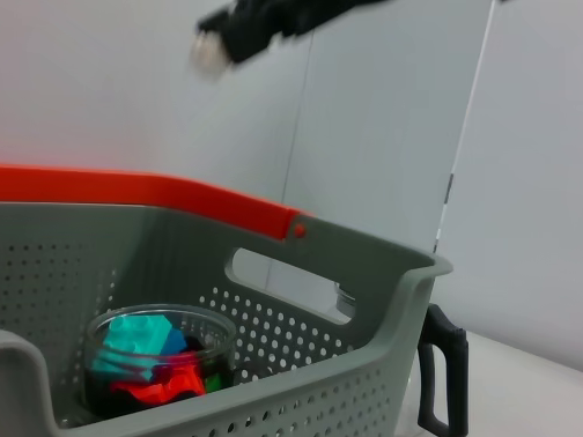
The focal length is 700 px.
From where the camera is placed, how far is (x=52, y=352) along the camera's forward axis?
496mm

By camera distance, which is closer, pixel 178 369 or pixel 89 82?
pixel 178 369

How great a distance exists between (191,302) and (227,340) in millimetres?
181

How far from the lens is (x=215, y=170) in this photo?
0.613 meters

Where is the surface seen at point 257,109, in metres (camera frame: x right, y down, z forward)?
(-0.031, -0.099, 0.635)

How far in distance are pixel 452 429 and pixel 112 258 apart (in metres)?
0.303

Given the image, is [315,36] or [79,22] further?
[315,36]

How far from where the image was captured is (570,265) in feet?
3.002

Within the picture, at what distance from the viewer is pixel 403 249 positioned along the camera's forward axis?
429 millimetres

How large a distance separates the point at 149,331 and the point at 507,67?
732mm

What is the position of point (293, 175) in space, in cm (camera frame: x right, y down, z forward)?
(0.2, -4.3, 70.3)

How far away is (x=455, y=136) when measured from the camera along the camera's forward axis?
0.958m

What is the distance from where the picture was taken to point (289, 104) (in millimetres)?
668

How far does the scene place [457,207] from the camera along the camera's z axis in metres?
0.986

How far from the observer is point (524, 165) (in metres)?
0.935

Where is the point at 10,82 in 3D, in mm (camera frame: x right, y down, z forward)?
(-179, -87, 445)

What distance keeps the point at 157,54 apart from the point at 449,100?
1.609 ft

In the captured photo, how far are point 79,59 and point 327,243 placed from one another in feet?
0.693

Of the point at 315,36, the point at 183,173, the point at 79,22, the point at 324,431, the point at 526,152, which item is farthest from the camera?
the point at 526,152

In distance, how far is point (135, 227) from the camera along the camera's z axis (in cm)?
52.3

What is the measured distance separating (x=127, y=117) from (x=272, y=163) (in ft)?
0.597

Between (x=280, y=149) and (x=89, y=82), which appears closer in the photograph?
(x=89, y=82)

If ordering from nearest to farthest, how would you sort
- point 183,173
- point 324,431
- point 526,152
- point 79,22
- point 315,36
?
point 324,431 → point 79,22 → point 183,173 → point 315,36 → point 526,152
